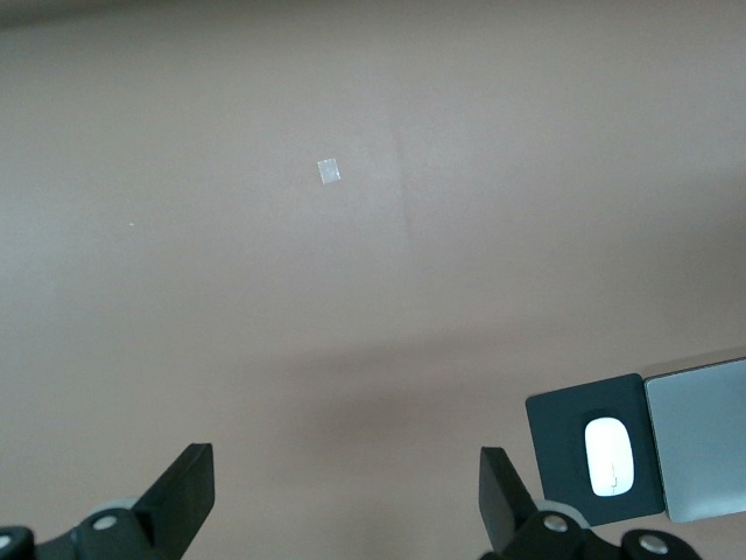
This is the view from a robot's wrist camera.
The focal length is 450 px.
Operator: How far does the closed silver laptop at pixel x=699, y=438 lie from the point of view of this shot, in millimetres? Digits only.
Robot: 615
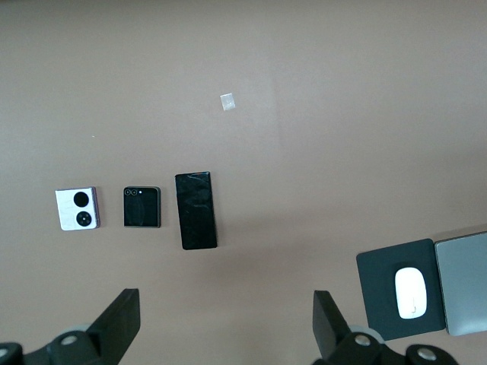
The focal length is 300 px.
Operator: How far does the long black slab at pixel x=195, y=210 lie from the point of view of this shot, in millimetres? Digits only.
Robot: 598
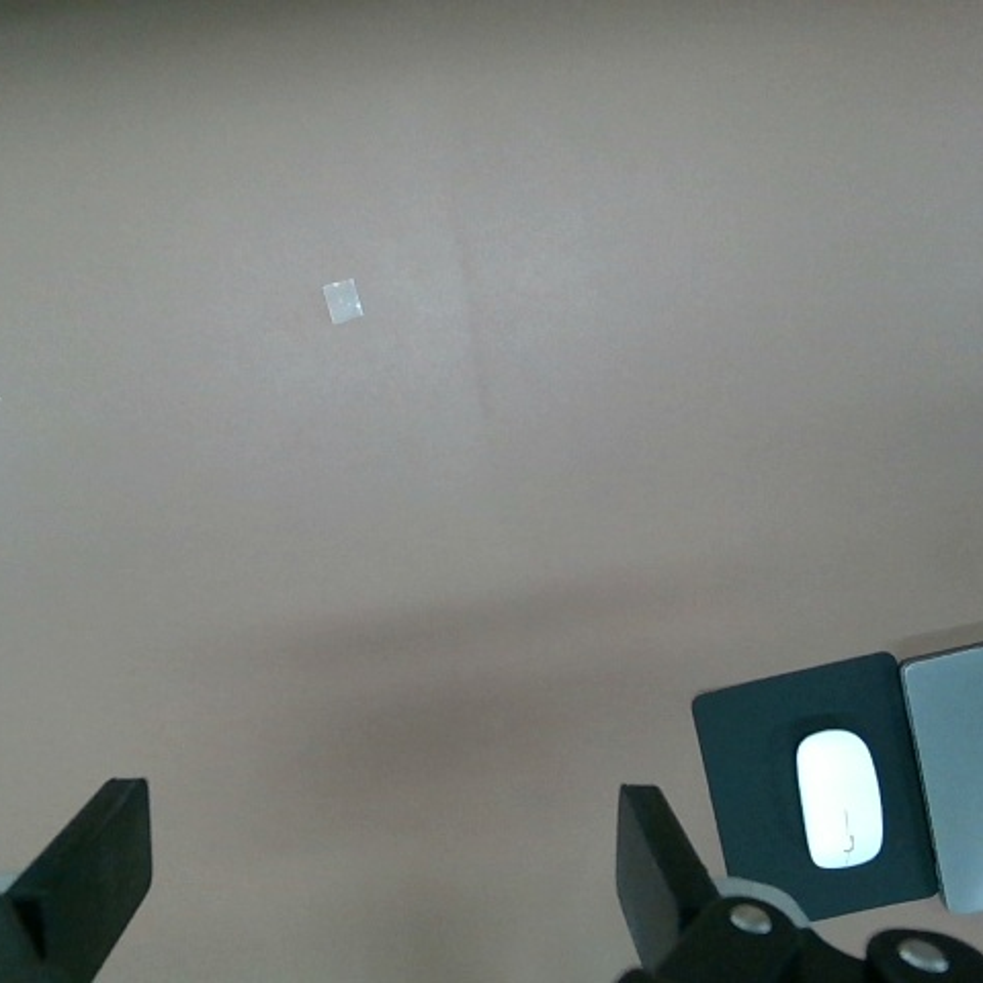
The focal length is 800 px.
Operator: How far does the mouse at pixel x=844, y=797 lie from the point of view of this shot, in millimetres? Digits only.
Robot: 615
